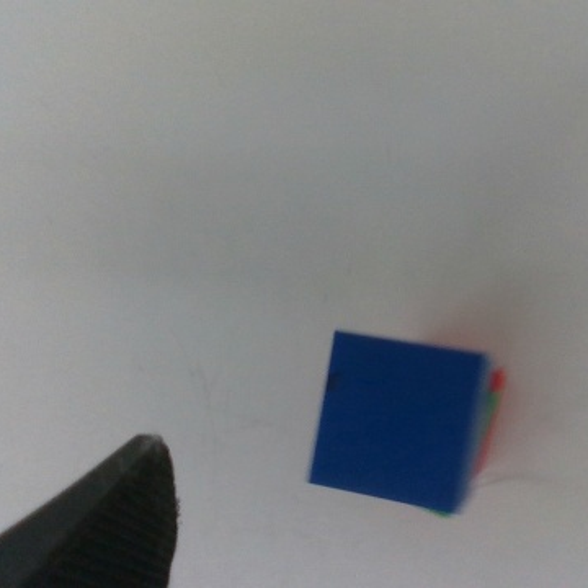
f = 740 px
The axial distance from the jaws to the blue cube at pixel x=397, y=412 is 4.3 inches.
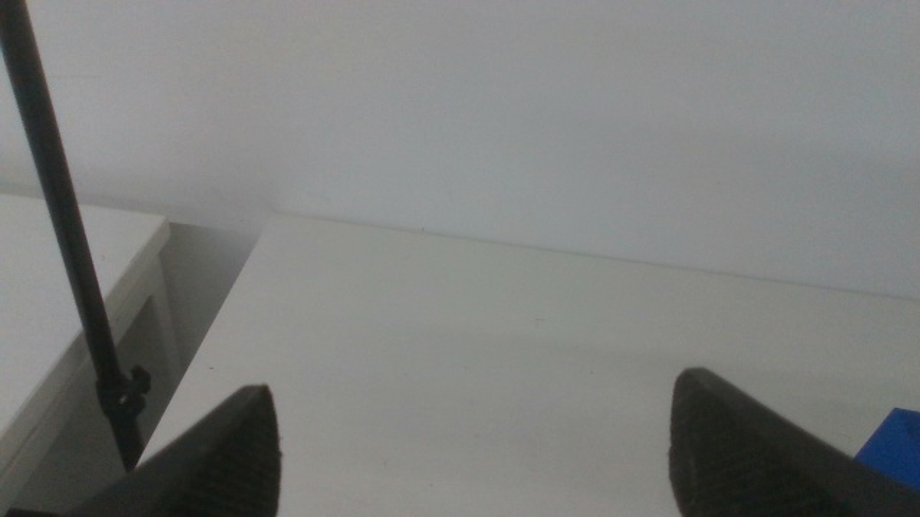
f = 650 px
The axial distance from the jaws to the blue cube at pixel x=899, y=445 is 8.5 inches.
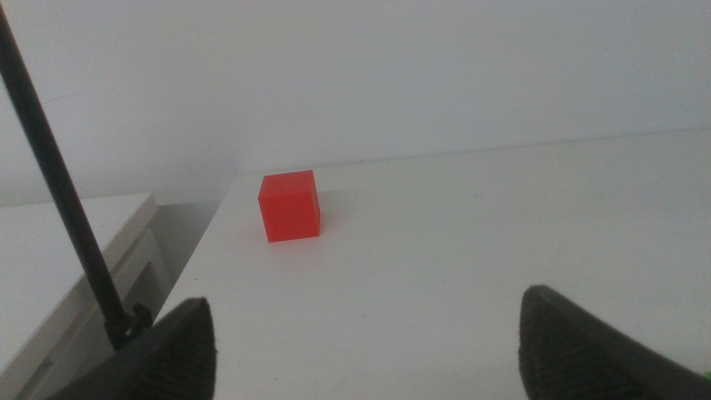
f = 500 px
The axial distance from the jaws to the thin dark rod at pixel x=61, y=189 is 12.4 inches.
